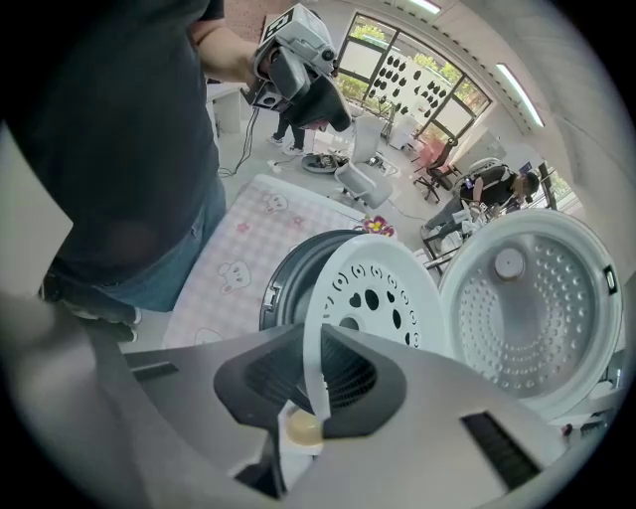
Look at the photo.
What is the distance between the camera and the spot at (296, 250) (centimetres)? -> approx. 19.4 centimetres
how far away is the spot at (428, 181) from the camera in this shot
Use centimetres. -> approx. 249.9 centimetres
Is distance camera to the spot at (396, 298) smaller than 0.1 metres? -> no
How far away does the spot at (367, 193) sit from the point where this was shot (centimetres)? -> approx. 116.5 centimetres
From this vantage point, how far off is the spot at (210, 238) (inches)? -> approx. 14.8 inches
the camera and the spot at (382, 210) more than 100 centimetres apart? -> yes
